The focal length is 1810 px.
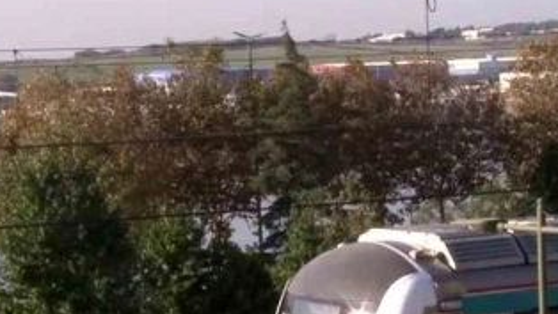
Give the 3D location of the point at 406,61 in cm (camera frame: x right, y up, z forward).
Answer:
(523, 396, 7441)

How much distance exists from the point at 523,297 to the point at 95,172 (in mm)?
25531

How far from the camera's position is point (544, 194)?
179 ft

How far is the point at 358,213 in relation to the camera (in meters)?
44.1

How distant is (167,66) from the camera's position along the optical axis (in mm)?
67201

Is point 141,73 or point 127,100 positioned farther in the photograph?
point 141,73

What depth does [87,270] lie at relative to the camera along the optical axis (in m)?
40.4

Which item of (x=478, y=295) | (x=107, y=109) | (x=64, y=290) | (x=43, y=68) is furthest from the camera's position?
(x=43, y=68)

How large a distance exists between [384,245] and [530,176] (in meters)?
40.5

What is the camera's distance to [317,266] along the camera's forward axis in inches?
724

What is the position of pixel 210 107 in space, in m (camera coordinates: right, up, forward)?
(-2.21, 1.61, 58.90)

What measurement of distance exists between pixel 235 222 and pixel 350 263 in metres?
40.6

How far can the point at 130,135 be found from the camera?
57322mm

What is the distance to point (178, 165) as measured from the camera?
57724 millimetres

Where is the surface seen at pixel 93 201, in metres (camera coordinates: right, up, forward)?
(-4.20, -1.01, 41.24)

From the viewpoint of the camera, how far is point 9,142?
56.3 meters

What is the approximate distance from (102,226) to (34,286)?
2198 millimetres

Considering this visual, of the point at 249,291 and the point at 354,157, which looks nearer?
the point at 249,291

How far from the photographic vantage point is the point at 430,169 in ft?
196

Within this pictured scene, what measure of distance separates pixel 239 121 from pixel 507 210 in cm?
1269

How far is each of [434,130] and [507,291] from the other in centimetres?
4237

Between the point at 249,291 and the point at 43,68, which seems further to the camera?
the point at 43,68

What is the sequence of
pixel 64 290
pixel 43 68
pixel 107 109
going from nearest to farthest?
pixel 64 290
pixel 107 109
pixel 43 68
